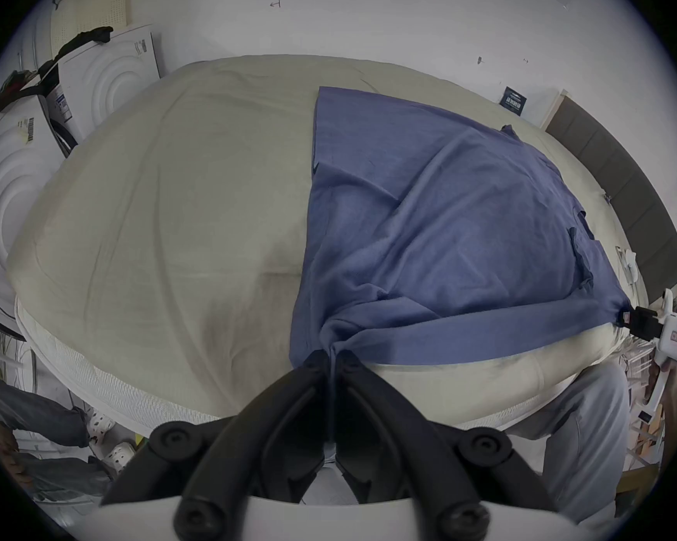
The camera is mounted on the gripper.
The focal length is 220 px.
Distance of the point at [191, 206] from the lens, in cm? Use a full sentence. Relative to the camera, the point at [191, 206] sits at a depth of 17.2 centimetres.
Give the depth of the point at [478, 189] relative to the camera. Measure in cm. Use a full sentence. The range from the camera to the point at [478, 189] is 23.0 centimetres.
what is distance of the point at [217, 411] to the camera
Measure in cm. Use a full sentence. In this image, the depth of the point at [217, 411] is roughly 10.6 centimetres.
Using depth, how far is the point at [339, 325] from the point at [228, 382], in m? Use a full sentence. The distance from the point at [339, 325] to the point at [228, 382] is 0.079 metres.
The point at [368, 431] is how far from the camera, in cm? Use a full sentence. The point at [368, 431] has a depth from the camera of 6.5 centimetres.
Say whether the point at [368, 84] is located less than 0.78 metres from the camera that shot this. Yes
